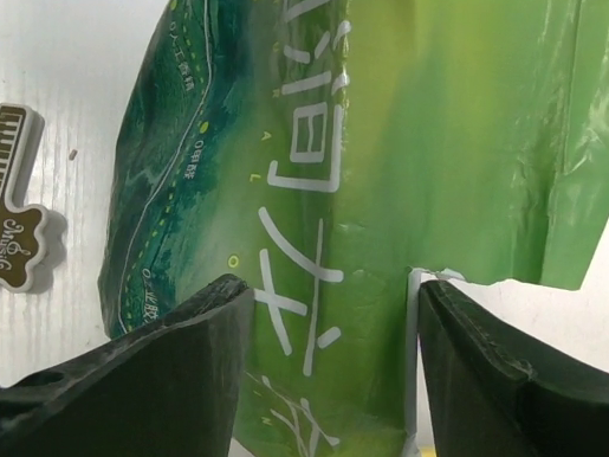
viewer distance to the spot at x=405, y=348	131 mm
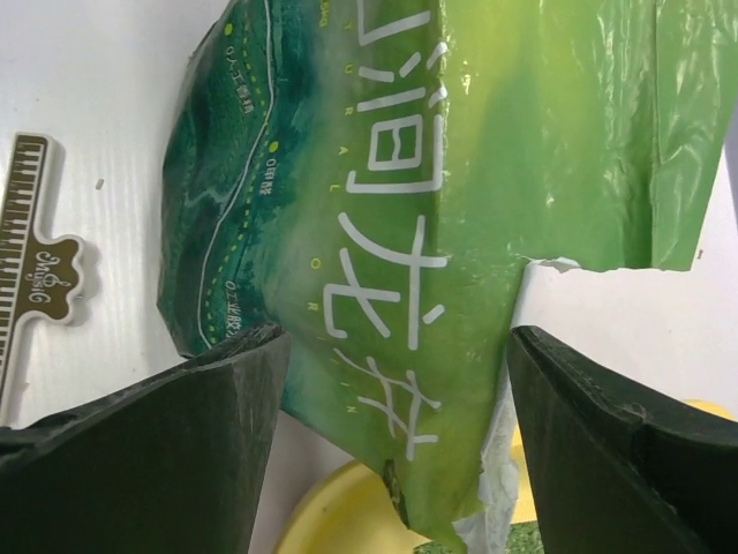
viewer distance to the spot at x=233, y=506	107 mm
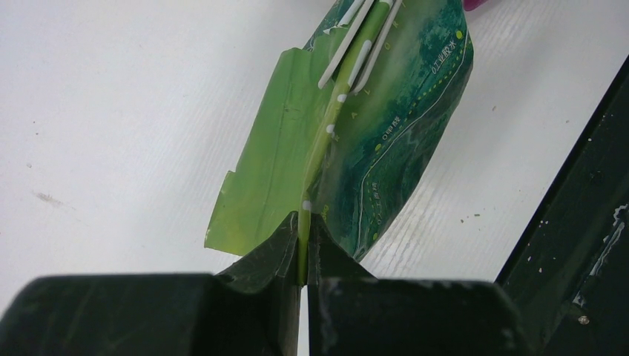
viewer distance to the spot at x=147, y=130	315 mm
